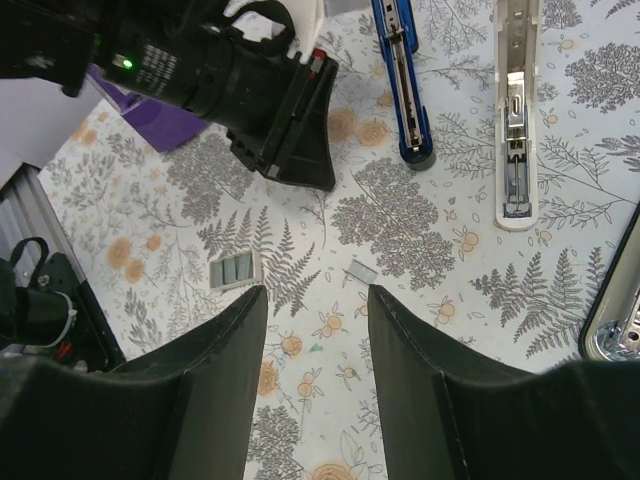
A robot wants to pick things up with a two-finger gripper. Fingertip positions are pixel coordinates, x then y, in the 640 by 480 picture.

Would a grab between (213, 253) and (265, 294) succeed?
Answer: Yes

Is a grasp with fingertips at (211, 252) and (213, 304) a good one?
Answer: No

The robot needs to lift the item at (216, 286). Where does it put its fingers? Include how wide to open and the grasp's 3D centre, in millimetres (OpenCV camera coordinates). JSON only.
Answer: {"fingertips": [[235, 247], [236, 298]], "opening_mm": 53, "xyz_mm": [-84, 28, 393]}

